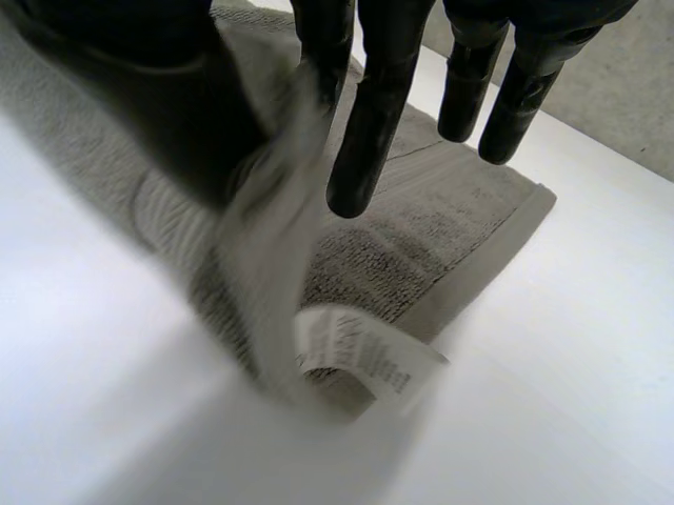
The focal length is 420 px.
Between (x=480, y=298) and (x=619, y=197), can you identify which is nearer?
(x=480, y=298)

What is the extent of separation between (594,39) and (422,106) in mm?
261

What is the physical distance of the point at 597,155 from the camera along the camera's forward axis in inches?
21.90

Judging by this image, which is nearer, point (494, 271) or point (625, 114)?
point (494, 271)

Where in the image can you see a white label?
(364, 358)

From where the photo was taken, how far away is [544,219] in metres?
0.432

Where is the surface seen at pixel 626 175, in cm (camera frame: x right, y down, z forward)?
(38.4, -9.7, 53.9)

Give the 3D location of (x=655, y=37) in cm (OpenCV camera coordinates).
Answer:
(40.6, -26.7, 51.9)

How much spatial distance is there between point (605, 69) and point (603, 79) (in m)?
0.012

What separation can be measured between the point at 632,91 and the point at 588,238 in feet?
0.897

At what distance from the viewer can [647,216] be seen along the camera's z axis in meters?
0.485

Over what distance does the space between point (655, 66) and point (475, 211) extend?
0.356 metres

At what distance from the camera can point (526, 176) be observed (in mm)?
477

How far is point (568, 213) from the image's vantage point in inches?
17.65

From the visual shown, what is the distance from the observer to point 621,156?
57.8 centimetres

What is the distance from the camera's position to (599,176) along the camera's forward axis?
51.8 centimetres

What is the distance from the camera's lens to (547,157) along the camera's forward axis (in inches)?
20.33
